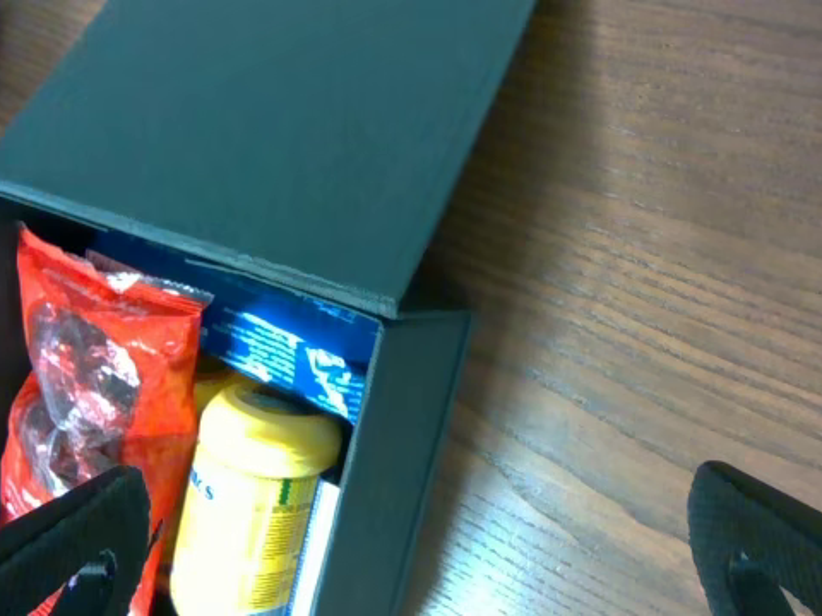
Input: Scanning the photo from top to bottom, which of the lid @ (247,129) or the bottle @ (269,442) would you reach last?
Output: The bottle.
Input: With image rows numbered from the top starting at zero, is the row number of the lid smaller than that of the bottle @ (269,442)?
Output: Yes.
Input: For 'the gripper does not have the bottle @ (269,442) on its ___ side' to be inaccurate in the camera view, which word goes in the blank, left or right?
Output: Left.
